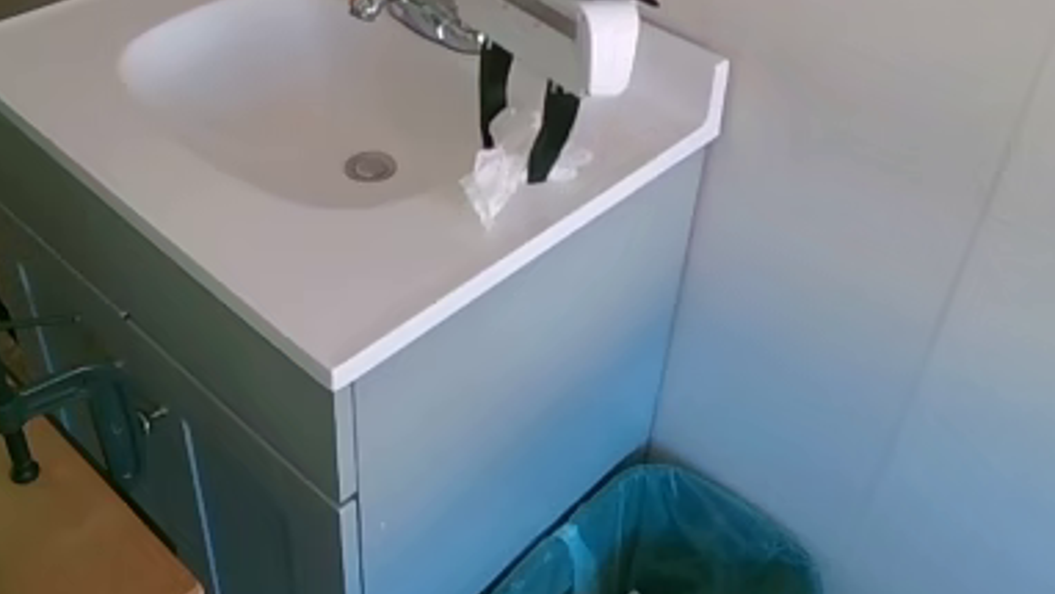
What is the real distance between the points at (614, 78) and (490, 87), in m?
0.15
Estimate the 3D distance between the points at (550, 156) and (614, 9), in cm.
14.4
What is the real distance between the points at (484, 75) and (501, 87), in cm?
1.7
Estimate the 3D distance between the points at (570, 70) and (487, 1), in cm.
12.4
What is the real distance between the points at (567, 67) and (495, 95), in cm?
12.6
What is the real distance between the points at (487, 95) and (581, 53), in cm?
14.9
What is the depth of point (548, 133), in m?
0.85
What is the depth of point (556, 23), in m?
0.81
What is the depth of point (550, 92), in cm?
83.9
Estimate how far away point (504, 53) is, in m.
0.90
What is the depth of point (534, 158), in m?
0.87
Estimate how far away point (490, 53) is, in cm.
90.7
